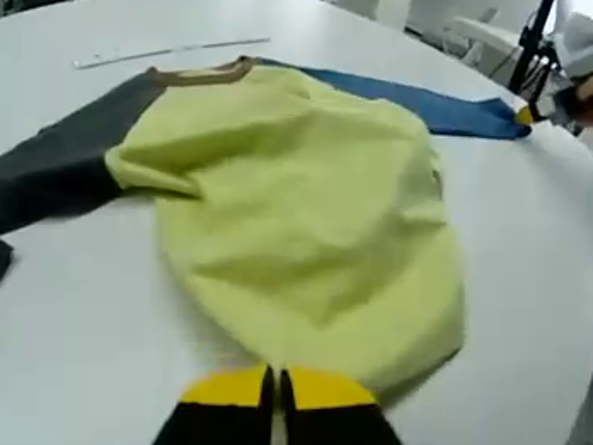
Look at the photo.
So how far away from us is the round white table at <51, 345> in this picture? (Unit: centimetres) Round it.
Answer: 14 centimetres
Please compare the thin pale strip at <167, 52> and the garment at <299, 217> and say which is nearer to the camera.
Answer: The garment
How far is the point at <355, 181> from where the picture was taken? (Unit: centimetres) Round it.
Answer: 21 centimetres
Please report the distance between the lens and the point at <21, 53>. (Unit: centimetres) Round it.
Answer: 40 centimetres
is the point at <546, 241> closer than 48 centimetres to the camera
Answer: Yes
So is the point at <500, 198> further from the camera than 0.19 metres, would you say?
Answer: Yes
